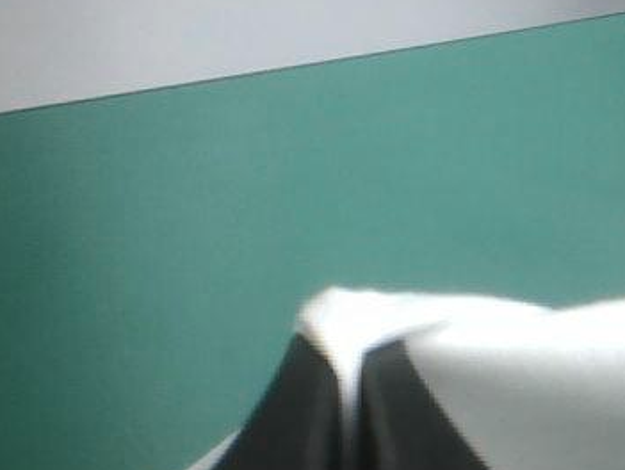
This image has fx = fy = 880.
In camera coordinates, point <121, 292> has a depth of 58.2 cm.
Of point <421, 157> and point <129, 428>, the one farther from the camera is point <421, 157>.
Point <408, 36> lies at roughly 157.6 cm from the camera.
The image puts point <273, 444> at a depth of 8.9 cm.
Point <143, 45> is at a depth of 149.3 cm.
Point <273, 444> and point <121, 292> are 50.7 cm apart.
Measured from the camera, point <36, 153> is 64.3 cm away.
